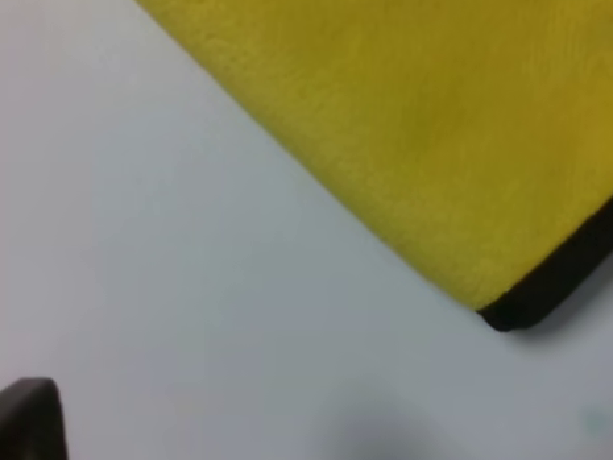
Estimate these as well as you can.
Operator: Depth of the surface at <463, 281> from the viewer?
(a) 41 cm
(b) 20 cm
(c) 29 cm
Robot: (b)
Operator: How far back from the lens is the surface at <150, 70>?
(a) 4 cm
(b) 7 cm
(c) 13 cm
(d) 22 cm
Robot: (d)
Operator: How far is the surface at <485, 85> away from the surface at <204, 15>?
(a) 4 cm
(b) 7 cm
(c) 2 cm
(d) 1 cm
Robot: (b)
